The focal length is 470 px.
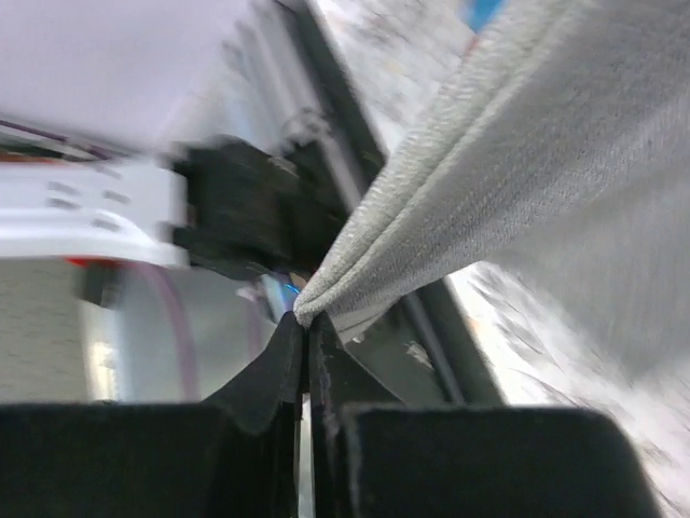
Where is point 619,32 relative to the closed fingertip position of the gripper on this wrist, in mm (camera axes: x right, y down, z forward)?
(99, -92, 5)

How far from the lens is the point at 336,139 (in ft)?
1.34

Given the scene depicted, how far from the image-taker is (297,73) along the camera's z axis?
45.7 centimetres

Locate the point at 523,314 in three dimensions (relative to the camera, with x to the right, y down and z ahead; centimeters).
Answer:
(10.8, 3.4, 29.1)

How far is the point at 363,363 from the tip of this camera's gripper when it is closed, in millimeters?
227

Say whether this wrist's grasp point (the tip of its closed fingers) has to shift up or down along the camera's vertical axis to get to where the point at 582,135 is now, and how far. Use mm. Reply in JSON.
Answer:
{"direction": "up", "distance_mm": 63}

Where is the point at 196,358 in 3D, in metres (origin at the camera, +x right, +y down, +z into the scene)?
(-0.169, 0.114, 0.518)

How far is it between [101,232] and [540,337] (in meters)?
0.27

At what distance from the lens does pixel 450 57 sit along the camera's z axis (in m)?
0.35

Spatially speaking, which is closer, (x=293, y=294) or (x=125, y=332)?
(x=293, y=294)

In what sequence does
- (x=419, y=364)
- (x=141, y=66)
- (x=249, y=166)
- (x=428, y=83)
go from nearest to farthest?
1. (x=249, y=166)
2. (x=419, y=364)
3. (x=428, y=83)
4. (x=141, y=66)

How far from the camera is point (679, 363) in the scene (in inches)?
9.45

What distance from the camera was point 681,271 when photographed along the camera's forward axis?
0.801 feet

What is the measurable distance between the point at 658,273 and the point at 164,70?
21.46 inches

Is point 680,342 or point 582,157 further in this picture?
point 680,342

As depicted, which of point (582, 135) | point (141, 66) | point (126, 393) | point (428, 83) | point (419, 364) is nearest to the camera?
point (582, 135)

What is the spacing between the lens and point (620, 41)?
15.6 cm

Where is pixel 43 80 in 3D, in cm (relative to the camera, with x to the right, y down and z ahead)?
(-34.3, -20.3, 50.4)

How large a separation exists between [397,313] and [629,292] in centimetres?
14.7

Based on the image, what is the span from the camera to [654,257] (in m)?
0.25

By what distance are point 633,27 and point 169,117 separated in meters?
0.58

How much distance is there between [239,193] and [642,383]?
0.25 m

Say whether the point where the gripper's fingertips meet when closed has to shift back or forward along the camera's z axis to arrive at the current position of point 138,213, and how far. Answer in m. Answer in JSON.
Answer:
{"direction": "forward", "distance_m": 0.125}

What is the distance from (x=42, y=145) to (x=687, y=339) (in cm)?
66.0

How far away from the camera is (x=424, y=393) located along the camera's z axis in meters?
0.33

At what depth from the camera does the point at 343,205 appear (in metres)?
0.40

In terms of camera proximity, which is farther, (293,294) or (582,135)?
(293,294)
